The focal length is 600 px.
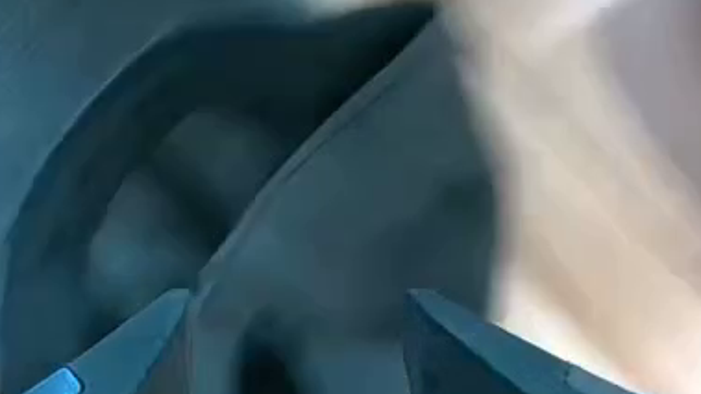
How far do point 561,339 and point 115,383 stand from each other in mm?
195

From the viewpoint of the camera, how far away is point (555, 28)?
242 mm

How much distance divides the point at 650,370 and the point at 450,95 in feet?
0.398

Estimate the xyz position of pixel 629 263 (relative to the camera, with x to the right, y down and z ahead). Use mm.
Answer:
(99, 24, 233)

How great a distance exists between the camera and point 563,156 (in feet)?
0.776

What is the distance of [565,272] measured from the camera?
0.231 m

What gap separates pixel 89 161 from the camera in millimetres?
219

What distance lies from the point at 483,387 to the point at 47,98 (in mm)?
206

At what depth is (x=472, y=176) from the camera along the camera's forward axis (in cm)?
22.9

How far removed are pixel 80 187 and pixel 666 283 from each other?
8.62 inches

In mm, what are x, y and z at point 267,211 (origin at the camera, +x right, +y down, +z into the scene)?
(-30, 5, 215)

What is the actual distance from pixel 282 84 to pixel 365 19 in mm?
40

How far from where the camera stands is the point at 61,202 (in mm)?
218

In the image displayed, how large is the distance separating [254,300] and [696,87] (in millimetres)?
178

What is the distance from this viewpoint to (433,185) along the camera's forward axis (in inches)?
8.87

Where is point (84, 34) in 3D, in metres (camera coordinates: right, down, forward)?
(-0.105, -0.065, 0.226)

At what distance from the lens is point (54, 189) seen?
0.712 ft

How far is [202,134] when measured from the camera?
0.229 meters
